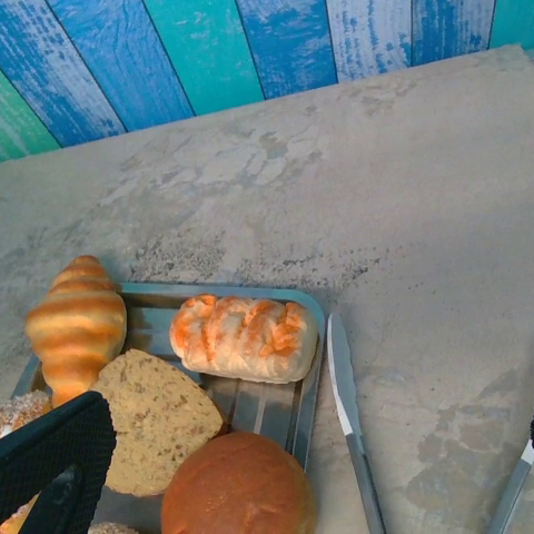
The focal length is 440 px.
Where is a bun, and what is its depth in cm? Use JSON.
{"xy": [254, 339], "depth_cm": 30.4}
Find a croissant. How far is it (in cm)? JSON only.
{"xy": [76, 328], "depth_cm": 34.7}
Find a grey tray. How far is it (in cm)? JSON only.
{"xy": [274, 411], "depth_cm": 32.9}
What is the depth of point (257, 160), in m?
0.48
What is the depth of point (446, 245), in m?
0.38
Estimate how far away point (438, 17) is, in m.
0.50
